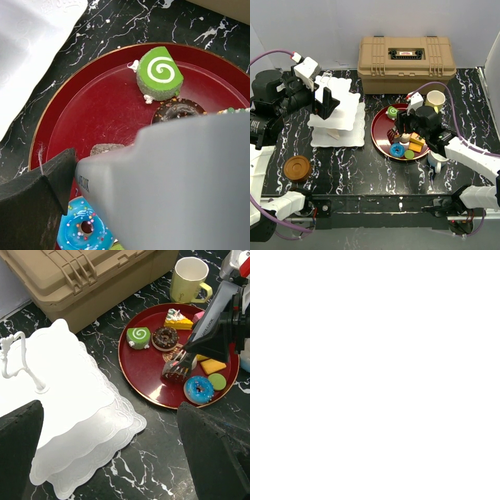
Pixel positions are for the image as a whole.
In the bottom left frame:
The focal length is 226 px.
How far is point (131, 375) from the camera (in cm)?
56.9
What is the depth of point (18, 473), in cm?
11.0
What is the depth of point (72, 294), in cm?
45.8
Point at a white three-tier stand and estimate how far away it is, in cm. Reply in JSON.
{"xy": [52, 385], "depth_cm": 29.8}
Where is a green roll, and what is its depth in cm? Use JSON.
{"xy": [138, 337], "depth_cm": 57.5}
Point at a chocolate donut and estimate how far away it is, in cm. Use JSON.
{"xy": [165, 337], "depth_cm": 58.2}
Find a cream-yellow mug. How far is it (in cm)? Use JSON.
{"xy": [188, 278], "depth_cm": 59.3}
